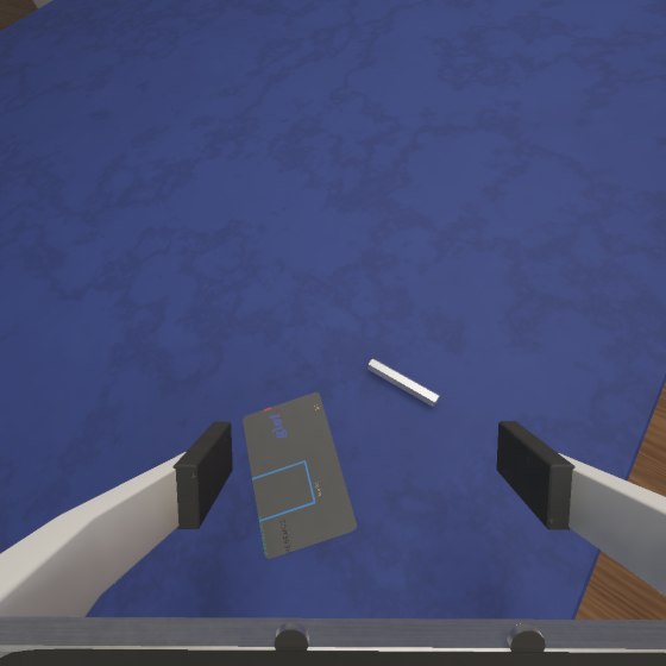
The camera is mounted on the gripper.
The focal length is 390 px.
Input: is the spot at pixel (161, 399) nearer to camera compared to the spot at pixel (440, 516)
Output: no
Input: Is the spot at pixel (296, 33) nearer the camera than the card seen at (296, 476), or is it the reverse?
Output: card seen at (296, 476)
Input: Checking: how far is the spot at pixel (296, 33) from the card seen at (296, 476), in centimetres?
Output: 56.1
Input: Q: distance between the spot at pixel (466, 233) and the spot at pixel (418, 527), in centimetres?
Output: 21.4
